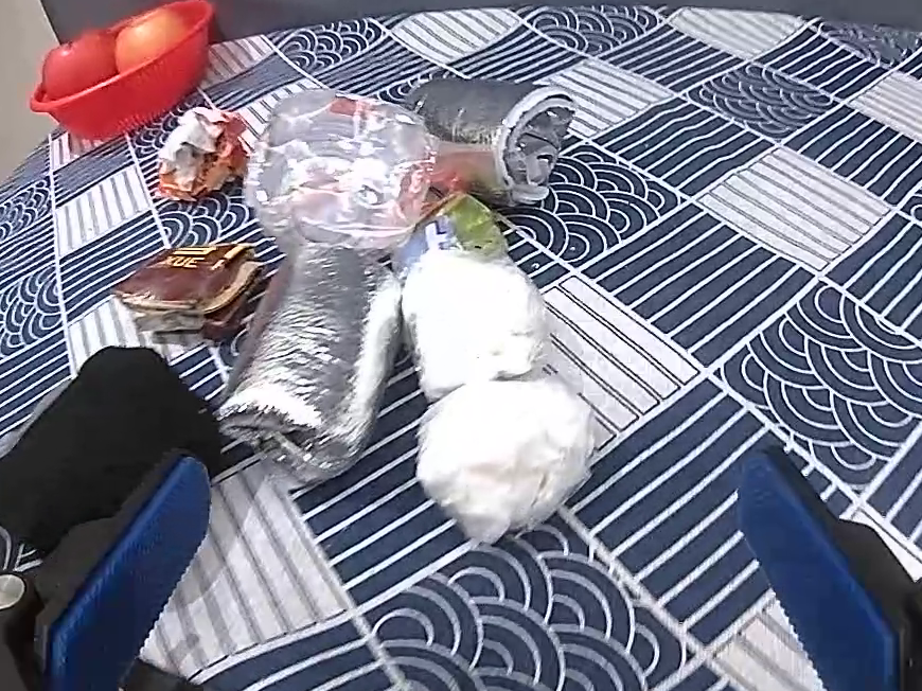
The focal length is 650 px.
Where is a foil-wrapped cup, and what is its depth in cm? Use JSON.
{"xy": [313, 366], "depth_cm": 19.9}
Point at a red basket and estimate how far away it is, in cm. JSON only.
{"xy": [124, 102], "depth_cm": 44.8}
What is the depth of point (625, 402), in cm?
22.6
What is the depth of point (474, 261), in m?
0.229
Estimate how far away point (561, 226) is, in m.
0.303
